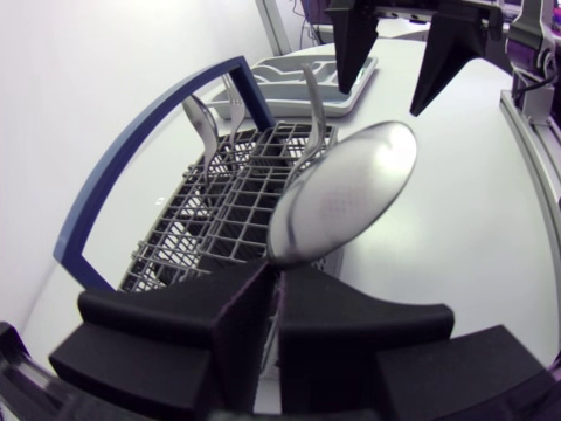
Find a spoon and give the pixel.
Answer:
(346, 192)

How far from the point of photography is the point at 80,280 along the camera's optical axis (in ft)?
0.32

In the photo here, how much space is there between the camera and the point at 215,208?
8.16 inches

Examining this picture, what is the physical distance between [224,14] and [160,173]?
0.83 meters

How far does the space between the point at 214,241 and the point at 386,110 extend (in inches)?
15.93

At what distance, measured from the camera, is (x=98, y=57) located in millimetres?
509

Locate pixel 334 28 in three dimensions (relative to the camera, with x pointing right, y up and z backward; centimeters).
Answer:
(4.6, 15.6, -18.6)

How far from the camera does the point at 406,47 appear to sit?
2.117 feet

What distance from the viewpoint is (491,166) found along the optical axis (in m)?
0.28

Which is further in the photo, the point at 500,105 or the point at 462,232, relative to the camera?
the point at 500,105

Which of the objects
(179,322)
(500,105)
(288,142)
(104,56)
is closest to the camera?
(179,322)

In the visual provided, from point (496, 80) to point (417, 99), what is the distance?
522mm

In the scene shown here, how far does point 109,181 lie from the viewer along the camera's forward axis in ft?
0.36

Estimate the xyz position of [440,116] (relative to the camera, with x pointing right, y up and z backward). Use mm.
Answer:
(277, 160, -380)

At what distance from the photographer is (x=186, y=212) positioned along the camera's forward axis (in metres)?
0.22

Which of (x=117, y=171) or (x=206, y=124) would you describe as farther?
(x=206, y=124)

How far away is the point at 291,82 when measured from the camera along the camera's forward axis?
0.53 m

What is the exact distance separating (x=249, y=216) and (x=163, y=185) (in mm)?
389
